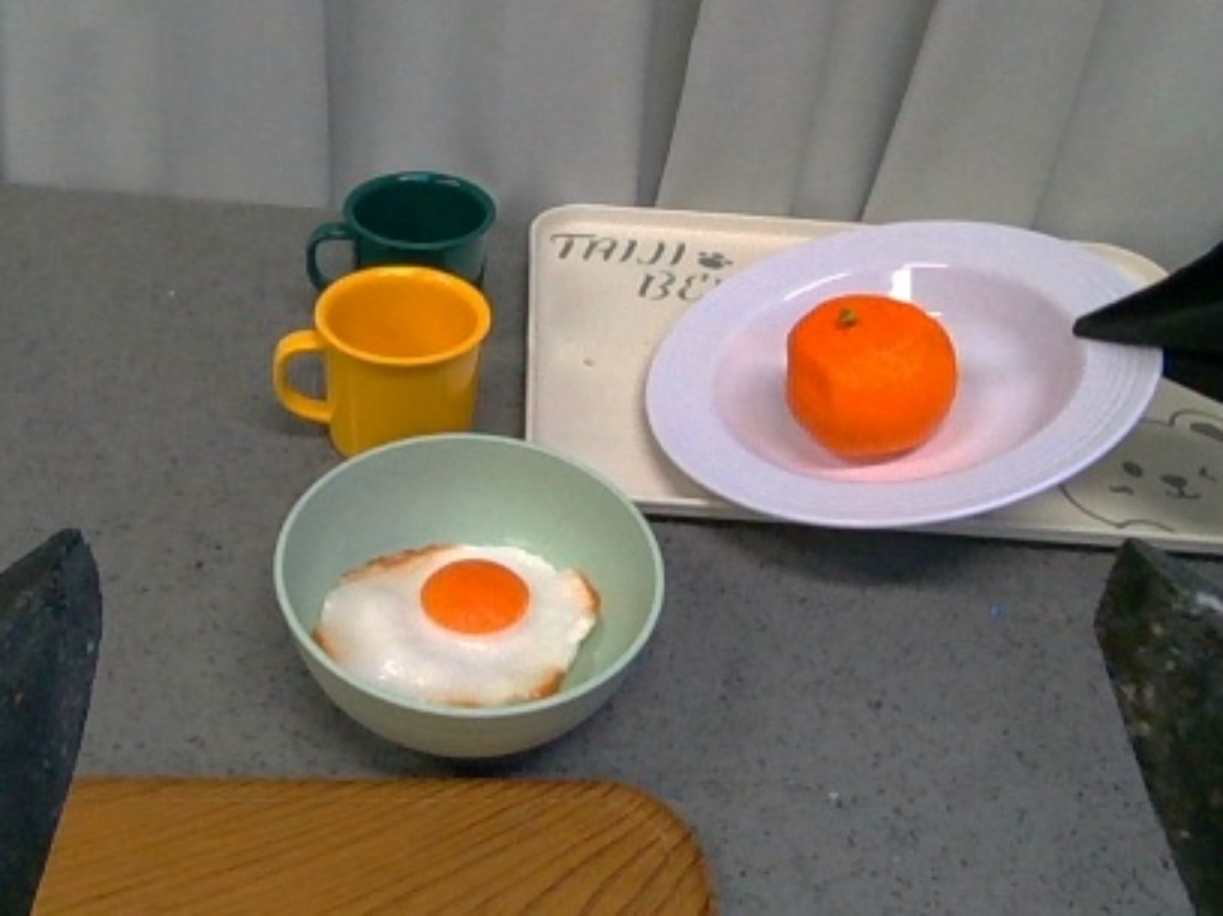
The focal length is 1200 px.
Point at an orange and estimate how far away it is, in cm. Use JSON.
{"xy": [872, 361], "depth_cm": 52.3}
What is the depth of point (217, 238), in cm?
73.1
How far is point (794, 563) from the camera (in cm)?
51.4
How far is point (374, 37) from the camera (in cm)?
70.5
